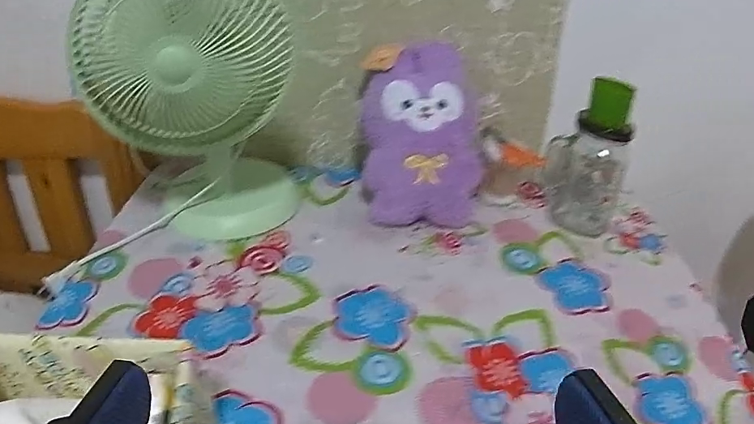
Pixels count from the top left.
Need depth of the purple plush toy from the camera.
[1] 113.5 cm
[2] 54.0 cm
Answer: [2]
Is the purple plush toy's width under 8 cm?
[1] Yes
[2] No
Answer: [2]
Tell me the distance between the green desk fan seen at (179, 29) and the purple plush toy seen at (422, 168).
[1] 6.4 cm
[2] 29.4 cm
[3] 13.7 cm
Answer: [2]
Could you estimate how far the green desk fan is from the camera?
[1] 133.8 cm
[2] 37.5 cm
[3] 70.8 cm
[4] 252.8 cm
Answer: [2]
